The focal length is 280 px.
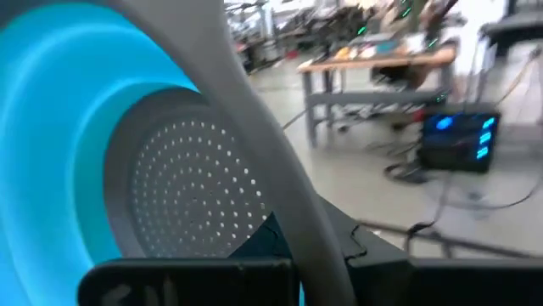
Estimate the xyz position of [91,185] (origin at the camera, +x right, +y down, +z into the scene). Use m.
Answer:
(-0.114, 0.020, 0.171)

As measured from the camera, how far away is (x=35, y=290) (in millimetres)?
146

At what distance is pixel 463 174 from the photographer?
207.5 centimetres

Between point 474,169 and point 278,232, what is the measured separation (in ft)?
8.283

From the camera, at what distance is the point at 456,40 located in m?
2.343

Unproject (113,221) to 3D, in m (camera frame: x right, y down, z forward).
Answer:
(-0.104, 0.044, 0.178)

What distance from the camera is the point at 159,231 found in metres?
0.169

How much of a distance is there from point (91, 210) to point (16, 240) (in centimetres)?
3.7

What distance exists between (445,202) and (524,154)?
39.39 inches

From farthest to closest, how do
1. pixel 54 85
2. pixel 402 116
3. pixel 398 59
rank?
pixel 402 116
pixel 398 59
pixel 54 85

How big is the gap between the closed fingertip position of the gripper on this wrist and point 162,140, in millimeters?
96

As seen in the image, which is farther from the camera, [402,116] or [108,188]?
[402,116]

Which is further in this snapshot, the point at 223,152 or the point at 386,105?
the point at 386,105

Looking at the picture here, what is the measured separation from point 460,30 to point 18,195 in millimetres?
3288

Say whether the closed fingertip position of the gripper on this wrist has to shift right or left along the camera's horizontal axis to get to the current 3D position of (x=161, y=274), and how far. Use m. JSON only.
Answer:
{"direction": "left", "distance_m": 0.025}

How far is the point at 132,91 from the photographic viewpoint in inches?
6.07

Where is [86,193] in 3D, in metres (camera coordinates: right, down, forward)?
(-0.116, 0.024, 0.169)

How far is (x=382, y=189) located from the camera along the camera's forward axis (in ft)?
6.740

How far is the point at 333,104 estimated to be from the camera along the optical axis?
2778mm

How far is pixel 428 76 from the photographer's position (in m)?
2.910

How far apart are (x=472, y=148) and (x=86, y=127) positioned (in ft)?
8.101

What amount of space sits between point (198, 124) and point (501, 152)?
2.867 m

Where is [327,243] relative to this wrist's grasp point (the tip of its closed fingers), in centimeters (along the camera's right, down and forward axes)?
(0.2, 0.1, -4.9)

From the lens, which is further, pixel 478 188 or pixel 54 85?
pixel 478 188

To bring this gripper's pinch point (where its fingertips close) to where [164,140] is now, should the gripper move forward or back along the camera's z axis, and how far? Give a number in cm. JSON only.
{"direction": "forward", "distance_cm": 5.2}

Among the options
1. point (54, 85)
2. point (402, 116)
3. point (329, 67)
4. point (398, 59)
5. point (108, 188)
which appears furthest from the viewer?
point (402, 116)

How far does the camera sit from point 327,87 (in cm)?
306.6
